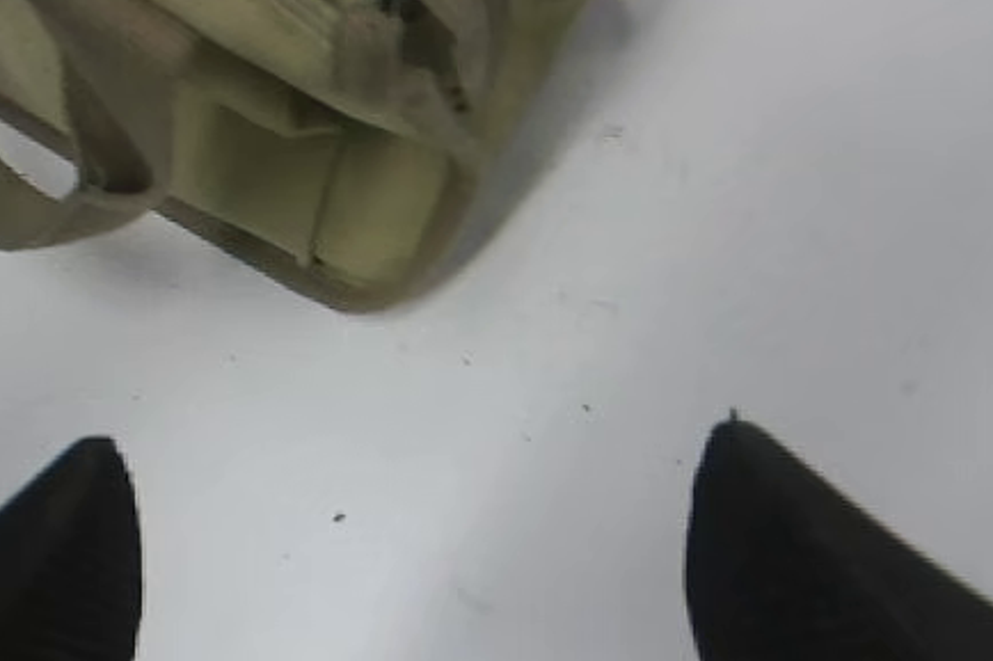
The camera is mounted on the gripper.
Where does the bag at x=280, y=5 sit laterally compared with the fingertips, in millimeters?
left by 22 millimeters
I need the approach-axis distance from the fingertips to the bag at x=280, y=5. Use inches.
4.2 inches
